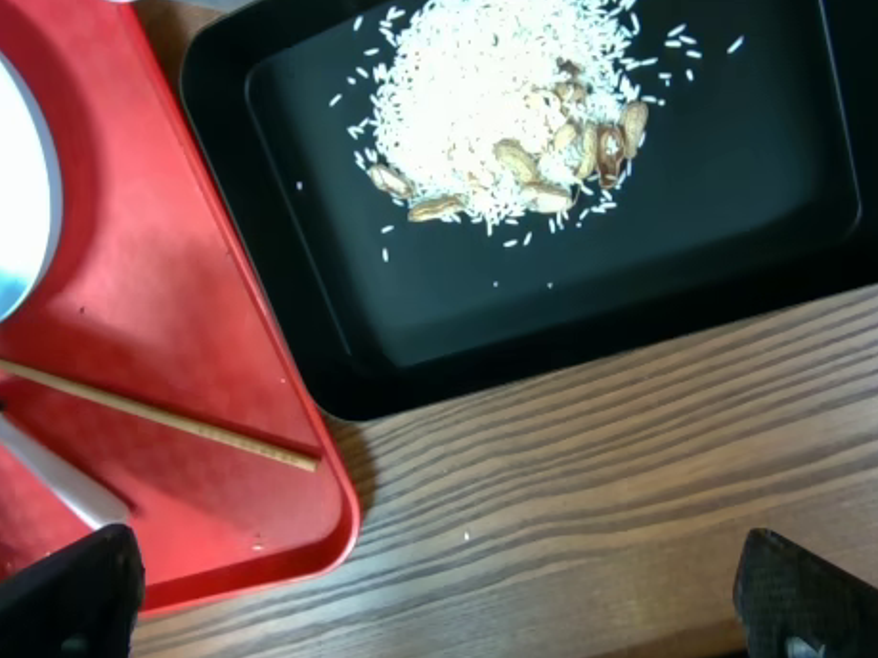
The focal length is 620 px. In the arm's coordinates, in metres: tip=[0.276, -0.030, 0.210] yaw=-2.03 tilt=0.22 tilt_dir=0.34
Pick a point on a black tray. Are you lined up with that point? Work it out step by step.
Black tray: pixel (777, 213)
Where the gripper would land: (511, 280)
Gap right in the image ~ 0.116 m
Gap up in the image ~ 0.035 m
Image right, in the arm's axes = (cos(yaw), sin(yaw)) = (cos(-2.03), sin(-2.03)) = (-0.443, -0.896)
Image up, in the arm's axes = (-sin(yaw), cos(yaw)) = (0.896, -0.443)
Move = gap right * image right + gap up * image up = 0.116 * (-0.443, -0.896) + 0.035 * (0.896, -0.443) = (-0.020, -0.119) m
New position = tip + move = (0.276, -0.030) + (-0.020, -0.119) = (0.256, -0.149) m
Length of the move = sqrt((-0.020)**2 + (-0.119)**2) = 0.121 m
Lined up (within 0.02 m)? 0.121 >= 0.02, so no
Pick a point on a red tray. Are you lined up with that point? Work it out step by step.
Red tray: pixel (144, 320)
Where the gripper would land: (511, 280)
Gap right in the image ~ -0.203 m
Gap up in the image ~ -0.031 m
Image right, in the arm's axes = (cos(yaw), sin(yaw)) = (cos(-2.03), sin(-2.03)) = (-0.443, -0.896)
Image up, in the arm's axes = (-sin(yaw), cos(yaw)) = (0.896, -0.443)
Move = gap right * image right + gap up * image up = -0.203 * (-0.443, -0.896) + (-0.031) * (0.896, -0.443) = (0.062, 0.196) m
New position = tip + move = (0.276, -0.030) + (0.062, 0.196) = (0.338, 0.166) m
Length of the move = sqrt(0.062**2 + 0.196**2) = 0.206 m
Lined up (within 0.02 m)? 0.206 >= 0.02, so no
